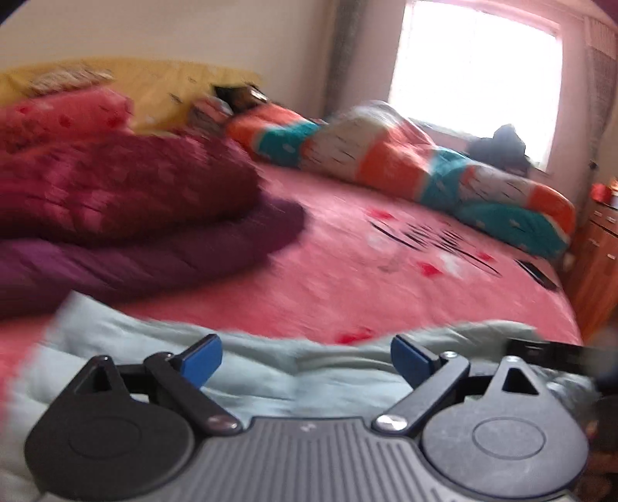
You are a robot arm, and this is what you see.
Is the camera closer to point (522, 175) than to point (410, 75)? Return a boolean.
True
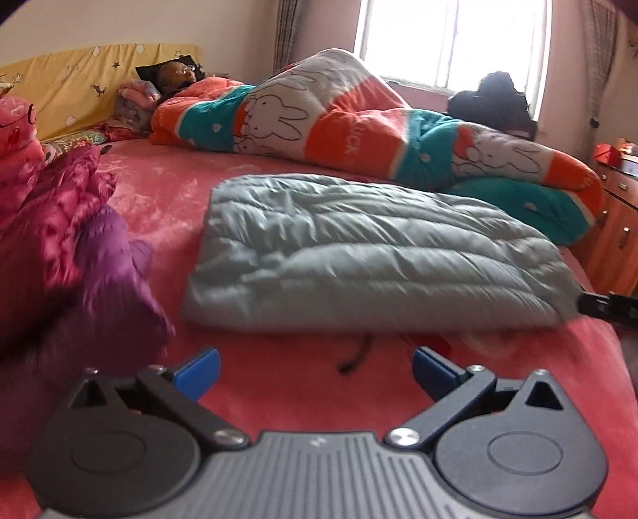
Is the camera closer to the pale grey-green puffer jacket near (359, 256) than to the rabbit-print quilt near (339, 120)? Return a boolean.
True
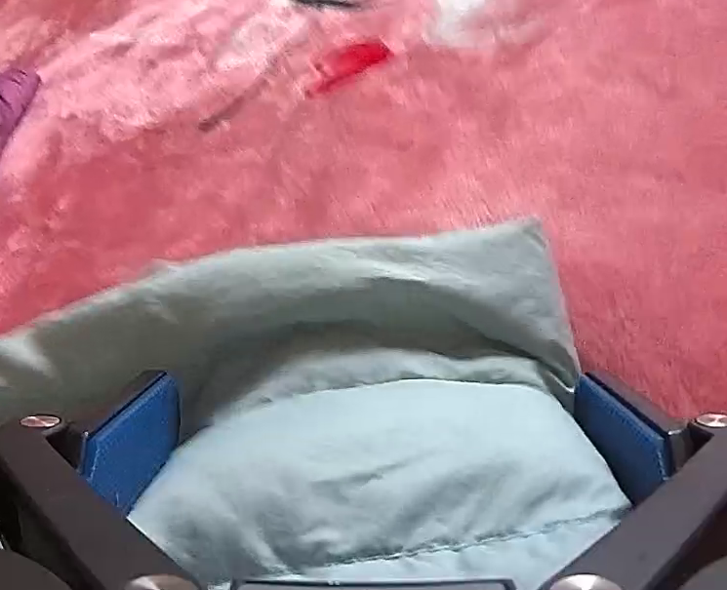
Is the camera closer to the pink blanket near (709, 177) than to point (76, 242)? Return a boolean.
True
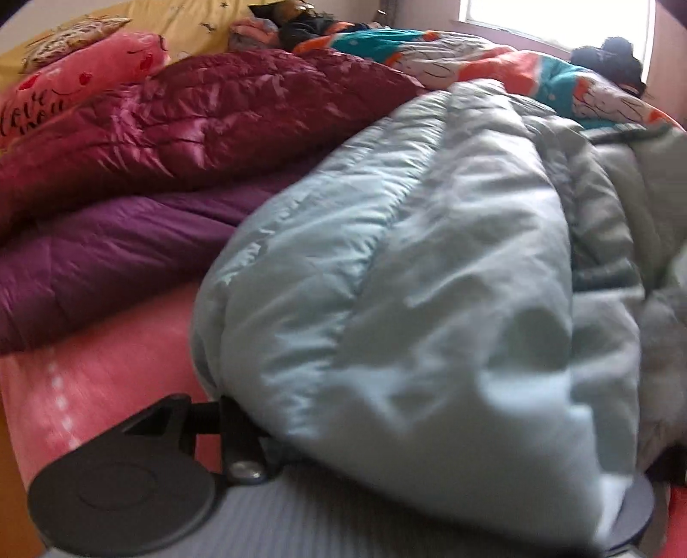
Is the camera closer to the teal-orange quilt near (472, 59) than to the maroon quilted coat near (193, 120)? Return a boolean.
False
